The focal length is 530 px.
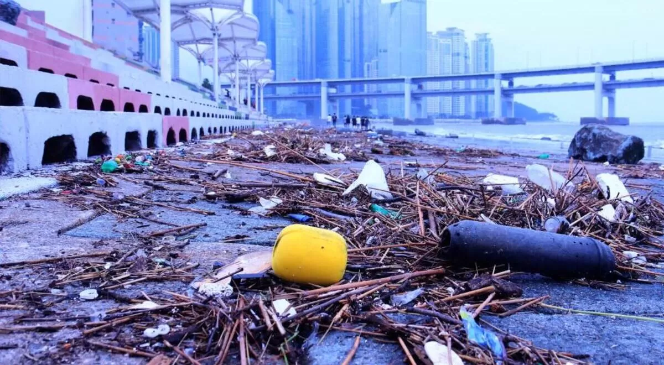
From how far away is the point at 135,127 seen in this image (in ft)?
21.8

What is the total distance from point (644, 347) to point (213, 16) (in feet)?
95.3

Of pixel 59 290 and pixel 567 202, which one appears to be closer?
pixel 59 290

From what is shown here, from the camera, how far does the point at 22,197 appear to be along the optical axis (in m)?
2.96

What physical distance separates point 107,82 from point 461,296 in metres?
8.37

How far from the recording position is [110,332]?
1285 millimetres

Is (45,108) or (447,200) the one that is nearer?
(447,200)

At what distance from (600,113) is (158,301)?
6603cm

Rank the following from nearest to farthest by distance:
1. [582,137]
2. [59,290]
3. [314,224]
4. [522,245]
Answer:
1. [59,290]
2. [522,245]
3. [314,224]
4. [582,137]

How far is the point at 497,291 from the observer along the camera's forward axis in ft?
5.33

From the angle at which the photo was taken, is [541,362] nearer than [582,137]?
Yes

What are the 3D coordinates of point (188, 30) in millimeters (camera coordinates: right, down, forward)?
(-8705, -9277, 32125)

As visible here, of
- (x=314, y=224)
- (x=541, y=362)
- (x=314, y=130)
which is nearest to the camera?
(x=541, y=362)

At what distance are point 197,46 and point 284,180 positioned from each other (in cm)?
3660

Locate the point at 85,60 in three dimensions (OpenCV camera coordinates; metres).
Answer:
(-4.29, -2.14, 9.20)

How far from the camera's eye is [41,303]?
1432mm

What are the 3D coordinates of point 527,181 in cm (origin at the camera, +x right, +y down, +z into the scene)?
(131, -1, 354)

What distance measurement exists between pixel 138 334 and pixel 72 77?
7184mm

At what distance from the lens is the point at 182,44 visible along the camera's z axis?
36.8 metres

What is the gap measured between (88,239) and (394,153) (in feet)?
22.9

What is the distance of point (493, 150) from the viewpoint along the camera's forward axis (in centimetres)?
1132

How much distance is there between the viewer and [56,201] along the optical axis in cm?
293

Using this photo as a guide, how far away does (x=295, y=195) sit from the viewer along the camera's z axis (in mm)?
3223
